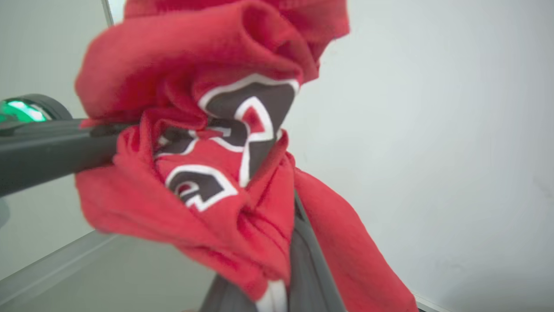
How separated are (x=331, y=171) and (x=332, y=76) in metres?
0.22

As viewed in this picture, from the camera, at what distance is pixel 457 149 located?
1.206 feet

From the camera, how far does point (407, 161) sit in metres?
0.43

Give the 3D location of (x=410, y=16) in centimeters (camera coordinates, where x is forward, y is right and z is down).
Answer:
(35.0, 21.2, -22.2)

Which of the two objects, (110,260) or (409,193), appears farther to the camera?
(110,260)

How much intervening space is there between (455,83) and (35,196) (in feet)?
3.31

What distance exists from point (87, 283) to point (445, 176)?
41.70 inches

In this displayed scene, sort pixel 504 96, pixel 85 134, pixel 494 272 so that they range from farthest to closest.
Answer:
pixel 494 272 → pixel 504 96 → pixel 85 134

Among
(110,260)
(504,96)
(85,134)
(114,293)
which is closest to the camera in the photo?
(85,134)

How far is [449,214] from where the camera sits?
0.41 m

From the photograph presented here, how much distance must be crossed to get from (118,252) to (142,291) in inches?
9.72

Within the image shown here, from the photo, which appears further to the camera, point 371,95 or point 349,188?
point 349,188

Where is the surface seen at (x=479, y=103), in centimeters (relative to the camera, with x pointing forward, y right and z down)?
(33.0, 31.5, -8.3)

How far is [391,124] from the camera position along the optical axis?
1.382 ft

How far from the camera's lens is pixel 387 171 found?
45.7 cm

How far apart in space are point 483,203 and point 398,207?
0.477ft

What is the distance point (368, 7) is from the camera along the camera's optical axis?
381 mm

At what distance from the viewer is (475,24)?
305 mm

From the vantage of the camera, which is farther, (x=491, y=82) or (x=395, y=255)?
(x=395, y=255)

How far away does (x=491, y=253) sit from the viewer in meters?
0.38

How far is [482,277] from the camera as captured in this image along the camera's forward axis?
0.41m

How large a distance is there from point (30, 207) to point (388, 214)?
0.95 m

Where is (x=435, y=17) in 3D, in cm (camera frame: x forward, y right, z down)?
(33.1, 24.0, -21.0)
